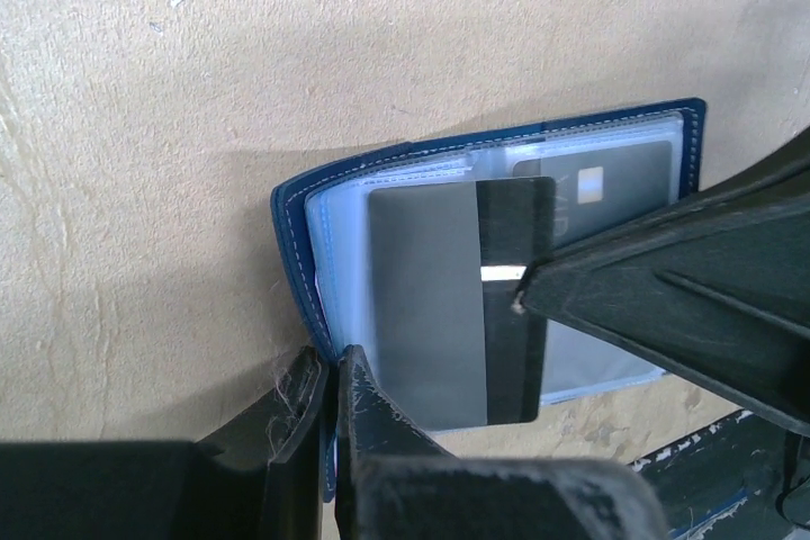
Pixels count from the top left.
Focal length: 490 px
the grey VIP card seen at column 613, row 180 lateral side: Right
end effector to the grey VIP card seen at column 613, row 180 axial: 1.6 inches
